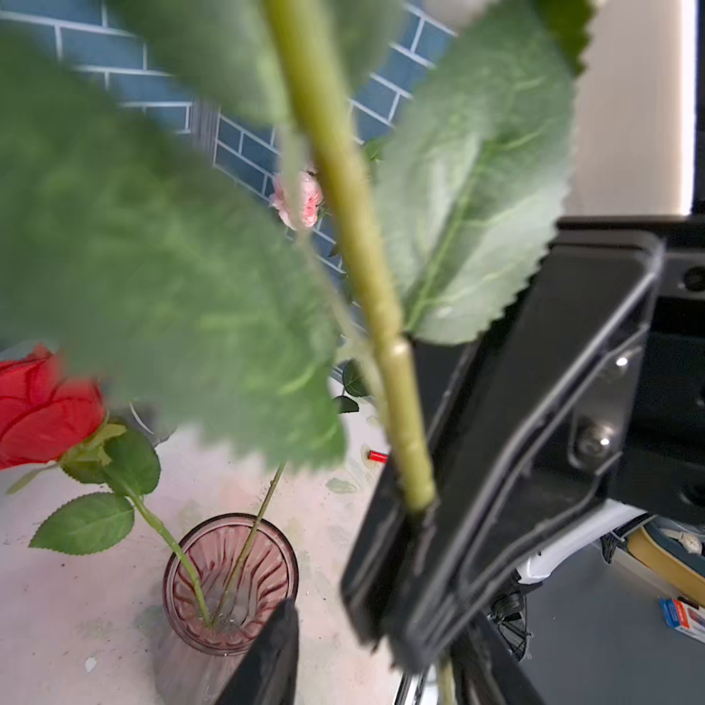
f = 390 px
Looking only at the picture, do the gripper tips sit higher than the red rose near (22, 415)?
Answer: no
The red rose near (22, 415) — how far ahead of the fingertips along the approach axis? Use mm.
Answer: 120 millimetres
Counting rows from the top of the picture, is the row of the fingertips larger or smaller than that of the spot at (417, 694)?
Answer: smaller
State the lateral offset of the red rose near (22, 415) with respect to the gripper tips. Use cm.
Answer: left 18.2 centimetres
